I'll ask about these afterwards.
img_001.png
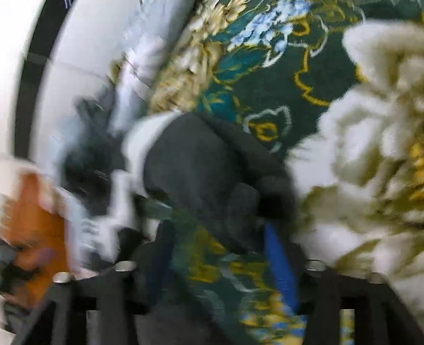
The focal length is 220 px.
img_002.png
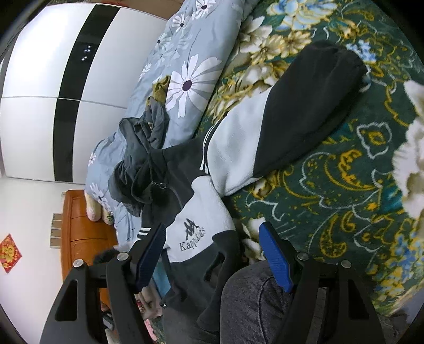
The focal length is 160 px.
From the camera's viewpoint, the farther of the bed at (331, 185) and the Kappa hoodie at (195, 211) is the Kappa hoodie.
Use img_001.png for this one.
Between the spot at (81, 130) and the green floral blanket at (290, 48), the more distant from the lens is the spot at (81, 130).
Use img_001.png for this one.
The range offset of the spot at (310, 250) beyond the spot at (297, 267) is 2.3 in.
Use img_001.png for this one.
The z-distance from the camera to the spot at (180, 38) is 15.6 in.
